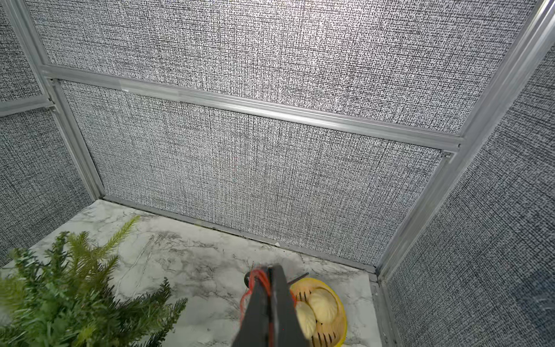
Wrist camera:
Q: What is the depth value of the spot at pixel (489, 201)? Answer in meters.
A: About 0.410 meters.
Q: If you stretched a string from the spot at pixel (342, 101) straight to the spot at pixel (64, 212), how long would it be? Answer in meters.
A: About 1.080 meters.
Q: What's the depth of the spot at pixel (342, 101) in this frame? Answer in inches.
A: About 18.3 inches.
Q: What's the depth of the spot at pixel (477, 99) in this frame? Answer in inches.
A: About 15.5 inches.
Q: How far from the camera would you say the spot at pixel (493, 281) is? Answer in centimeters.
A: About 37.1 centimeters.
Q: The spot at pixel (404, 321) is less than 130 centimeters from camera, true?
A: Yes.
